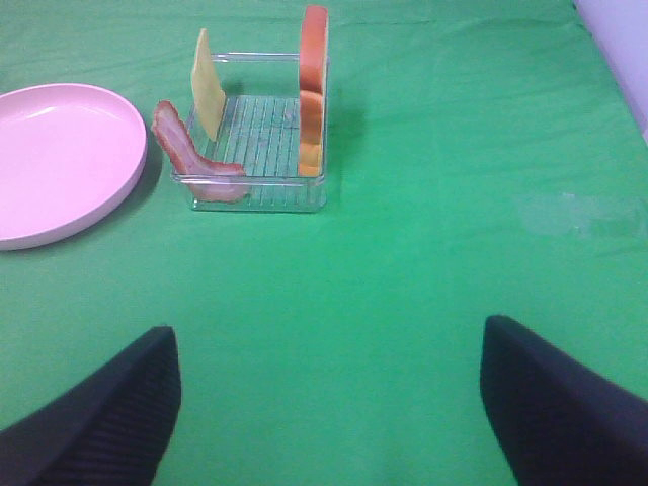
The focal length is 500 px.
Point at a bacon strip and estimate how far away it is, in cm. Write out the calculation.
Pixel: (169, 131)
Edges: (153, 123), (238, 198)
Apparent size = √((238 - 153)² + (198 - 123)²) = 113 px
True size ≈ 9.8 cm
Distance = focal length · true size / apparent size = 500 · 9.8 / 113 = 43.4 cm
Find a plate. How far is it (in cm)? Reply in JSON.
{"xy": [73, 139], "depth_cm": 51.7}
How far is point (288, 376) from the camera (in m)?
0.370
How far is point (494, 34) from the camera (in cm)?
66.5
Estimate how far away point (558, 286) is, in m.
0.419
